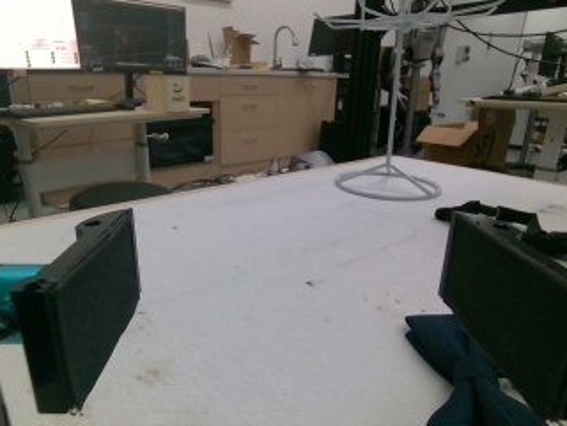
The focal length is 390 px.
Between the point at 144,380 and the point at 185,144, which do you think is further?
the point at 185,144

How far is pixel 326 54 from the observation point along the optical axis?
3.341 meters

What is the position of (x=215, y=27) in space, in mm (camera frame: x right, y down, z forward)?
(-553, -1488, 3042)

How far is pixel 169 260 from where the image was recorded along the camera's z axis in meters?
0.299

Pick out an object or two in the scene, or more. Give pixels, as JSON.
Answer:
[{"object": "navy bow tie", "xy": [465, 377]}]

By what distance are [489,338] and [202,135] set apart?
3.022m

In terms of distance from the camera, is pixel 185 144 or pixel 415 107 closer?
pixel 185 144

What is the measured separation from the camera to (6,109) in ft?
4.498

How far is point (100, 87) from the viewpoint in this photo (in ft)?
7.684

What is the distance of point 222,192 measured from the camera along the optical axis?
477mm

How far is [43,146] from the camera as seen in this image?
85.33 inches

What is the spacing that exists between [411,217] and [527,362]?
0.356m

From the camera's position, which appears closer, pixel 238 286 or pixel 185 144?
pixel 238 286

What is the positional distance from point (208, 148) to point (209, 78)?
521 millimetres

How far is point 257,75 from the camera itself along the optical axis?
308.5cm

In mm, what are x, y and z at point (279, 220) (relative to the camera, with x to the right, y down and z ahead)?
(-6, 8, 391)

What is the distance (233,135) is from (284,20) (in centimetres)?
118.5

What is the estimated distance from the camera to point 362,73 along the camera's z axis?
2.200 meters
